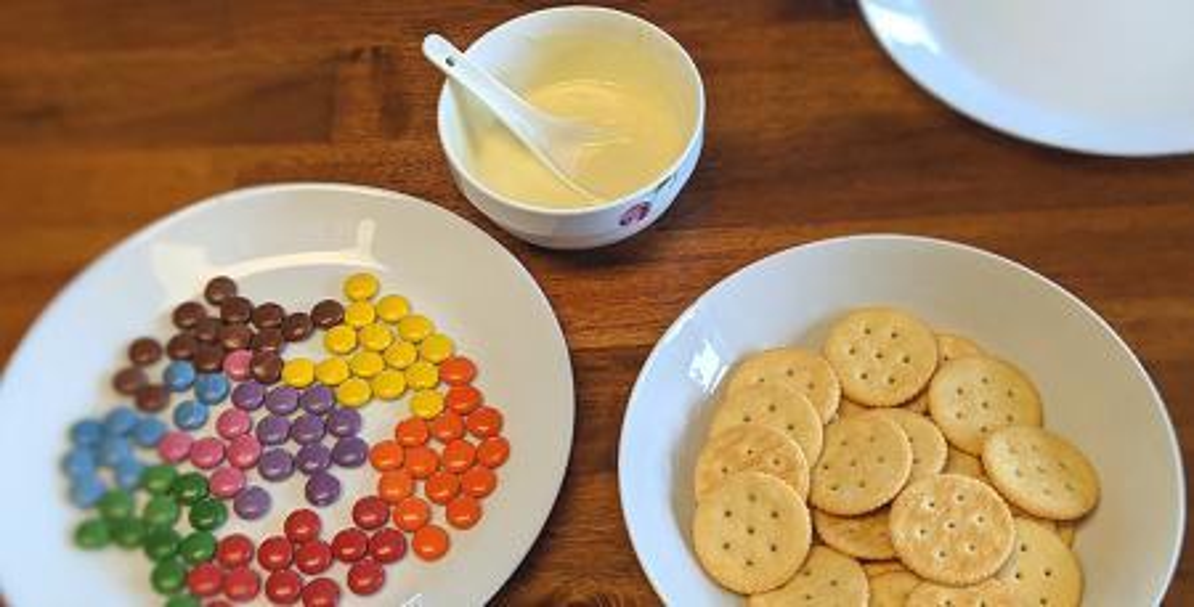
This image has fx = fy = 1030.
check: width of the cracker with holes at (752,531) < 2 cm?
no
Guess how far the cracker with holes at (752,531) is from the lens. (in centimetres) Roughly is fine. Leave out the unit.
40
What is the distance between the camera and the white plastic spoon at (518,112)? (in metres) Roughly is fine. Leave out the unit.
0.47
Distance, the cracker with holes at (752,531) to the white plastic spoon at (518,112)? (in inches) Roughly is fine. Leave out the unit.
8
